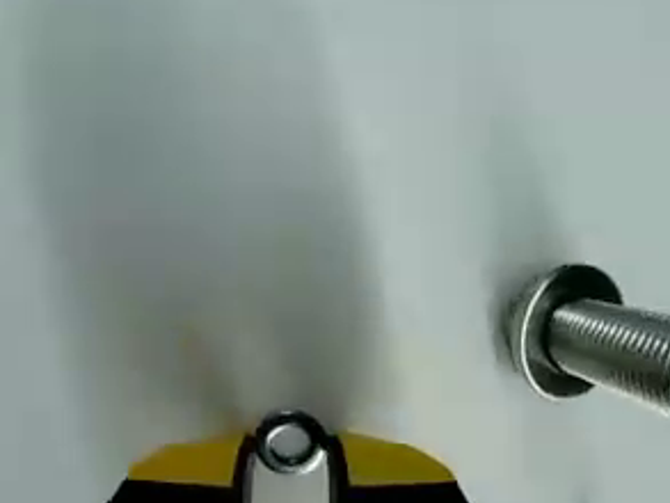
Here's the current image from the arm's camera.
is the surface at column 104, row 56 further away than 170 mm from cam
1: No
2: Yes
1
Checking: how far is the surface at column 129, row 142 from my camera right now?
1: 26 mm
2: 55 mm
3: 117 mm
3
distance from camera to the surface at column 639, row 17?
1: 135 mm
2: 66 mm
1
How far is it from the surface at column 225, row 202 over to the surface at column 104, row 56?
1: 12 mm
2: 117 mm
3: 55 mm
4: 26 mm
3
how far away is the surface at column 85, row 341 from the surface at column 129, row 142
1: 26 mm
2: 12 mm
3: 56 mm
3
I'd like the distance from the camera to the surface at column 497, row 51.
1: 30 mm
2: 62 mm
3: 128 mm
3
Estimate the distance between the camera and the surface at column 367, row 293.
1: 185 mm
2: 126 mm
2
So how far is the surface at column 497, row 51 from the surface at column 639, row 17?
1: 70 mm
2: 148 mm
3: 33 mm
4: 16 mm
1
